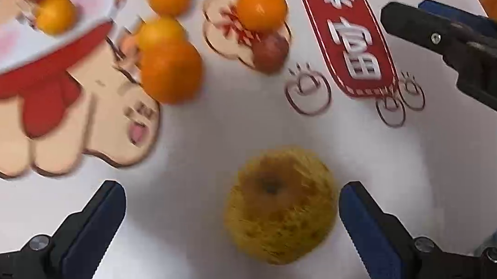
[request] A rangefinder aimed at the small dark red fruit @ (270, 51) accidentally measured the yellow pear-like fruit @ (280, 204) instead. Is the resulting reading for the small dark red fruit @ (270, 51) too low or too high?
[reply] Too low.
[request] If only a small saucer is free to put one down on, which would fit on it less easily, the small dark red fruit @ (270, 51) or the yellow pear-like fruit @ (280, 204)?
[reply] The yellow pear-like fruit.
